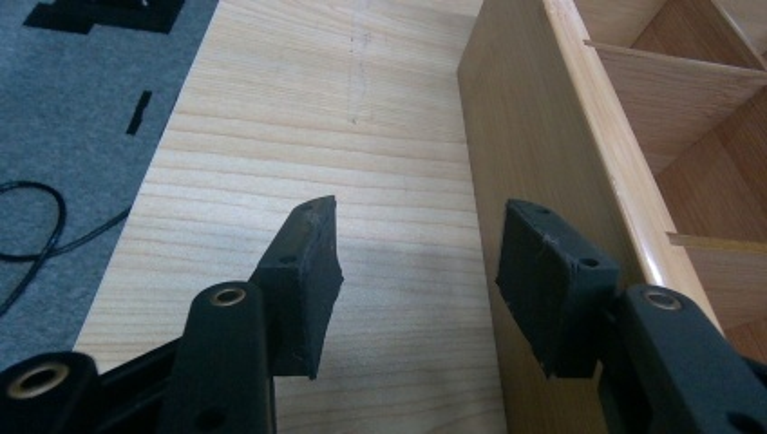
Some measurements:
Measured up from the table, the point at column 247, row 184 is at 0cm.
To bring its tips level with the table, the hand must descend 4cm.
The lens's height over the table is 14cm.
